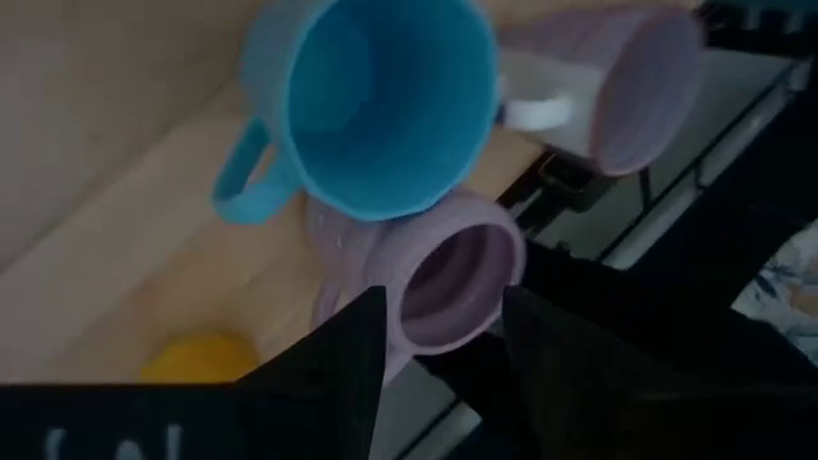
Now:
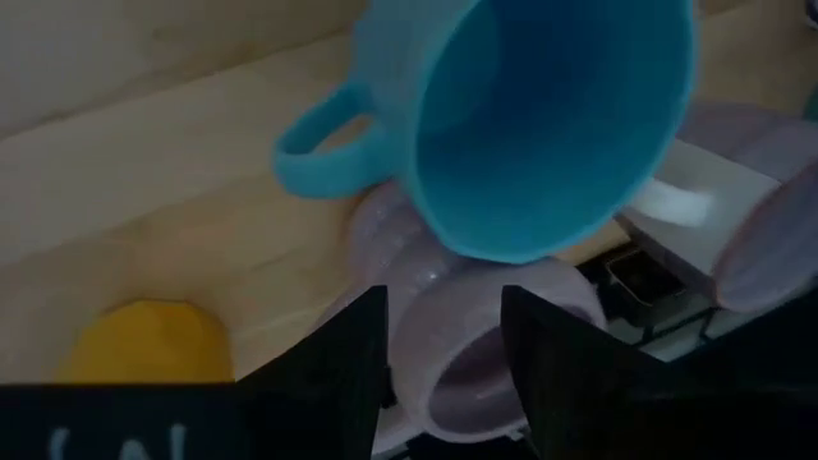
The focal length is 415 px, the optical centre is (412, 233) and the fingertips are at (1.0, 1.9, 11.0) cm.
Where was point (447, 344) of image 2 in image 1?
[398, 285]
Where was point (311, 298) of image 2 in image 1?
[303, 289]
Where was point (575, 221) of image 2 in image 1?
[455, 162]
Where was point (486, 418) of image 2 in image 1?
[461, 327]
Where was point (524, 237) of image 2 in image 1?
[416, 187]
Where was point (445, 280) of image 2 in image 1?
[380, 241]
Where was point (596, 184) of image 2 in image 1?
[455, 132]
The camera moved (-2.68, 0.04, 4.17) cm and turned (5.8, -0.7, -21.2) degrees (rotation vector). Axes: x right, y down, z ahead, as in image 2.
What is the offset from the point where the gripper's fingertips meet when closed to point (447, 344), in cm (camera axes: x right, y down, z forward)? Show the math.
Match in image 1: (398, 285)
Lens distortion: small
Without the rotation = (398, 285) rotated by (-5.8, 0.7, 21.2) degrees = (377, 319)
Disparity in x = 377 - 447 = -70 px
Pixels from centre = 377 - 412 = -35 px
Depth = (focal length * move right - pixels from centre * move ahead) / disparity = (415 * (-2.68) - (-35) * 4.17) / (-70) = (-1112.2 - (-145.95)) / (-70) = -966.25 / (-70) = 13.8 cm
Right of the camera = (x - centre x) * depth / focal length = (447 - 412) * 13.8 / 415 = 1.2 cm
Down from the camera = (y - centre y) * depth / focal length = (344 - 233) * 13.8 / 415 = 3.7 cm
Offset = (right, down, depth) - fingertips = (1.2, 3.7, 13.8) - (1.0, 1.9, 11.0) = (0.2, 1.8, 2.8) cm
Between the fingers? no
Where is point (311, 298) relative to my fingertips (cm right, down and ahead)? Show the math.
Match in image 1: (303, 289)
Lens distortion: small
Without the rotation = (303, 289) rotated by (-5.8, 0.7, 21.2) degrees = (286, 288)
Disparity in x = 286 - 311 = -25 px
Pixels from centre = 286 - 412 = -126 px
Depth = (focal length * move right - pixels from centre * move ahead) / disparity = (415 * (-2.68) - (-126) * 4.17) / (-25) = (-1112.2 - (-525.42)) / (-25) = -586.78 / (-25) = 23.5 cm
Right of the camera = (x - centre x) * depth / focal length = (311 - 412) * 23.5 / 415 = -5.7 cm
Down from the camera = (y - centre y) * depth / focal length = (298 - 233) * 23.5 / 415 = 3.7 cm
Offset = (right, down, depth) - fingertips = (-5.7, 3.7, 23.5) - (1.0, 1.9, 11.0) = (-6.7, 1.8, 12.5) cm
Between the fingers? no
